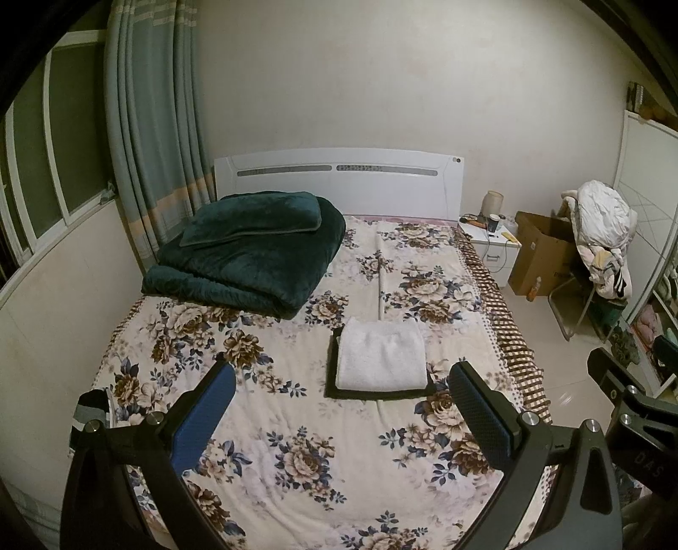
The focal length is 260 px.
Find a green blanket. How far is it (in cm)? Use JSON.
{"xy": [250, 250], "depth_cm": 99.8}
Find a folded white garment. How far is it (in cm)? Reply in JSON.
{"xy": [381, 358], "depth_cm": 70.9}
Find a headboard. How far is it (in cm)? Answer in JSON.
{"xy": [339, 180], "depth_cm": 156.9}
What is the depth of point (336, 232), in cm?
126.4
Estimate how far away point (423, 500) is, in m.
0.433
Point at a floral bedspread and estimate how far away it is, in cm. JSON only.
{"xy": [296, 444], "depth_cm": 58.0}
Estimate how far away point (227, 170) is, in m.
1.600
